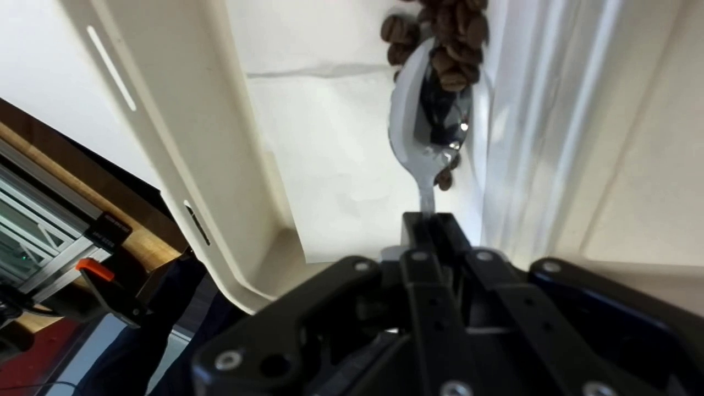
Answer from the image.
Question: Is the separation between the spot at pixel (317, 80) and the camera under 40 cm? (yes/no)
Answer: Yes

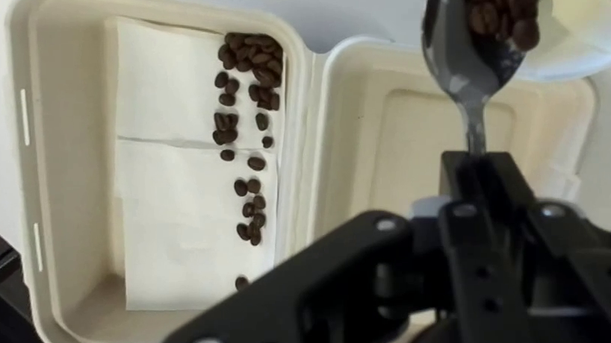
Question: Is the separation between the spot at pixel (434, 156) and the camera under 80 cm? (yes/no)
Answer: Yes

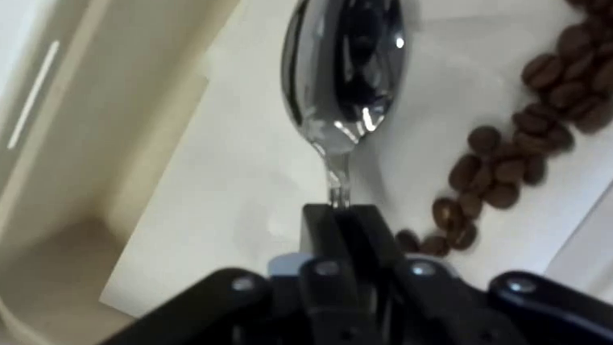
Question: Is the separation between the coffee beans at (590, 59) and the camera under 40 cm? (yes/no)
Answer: Yes

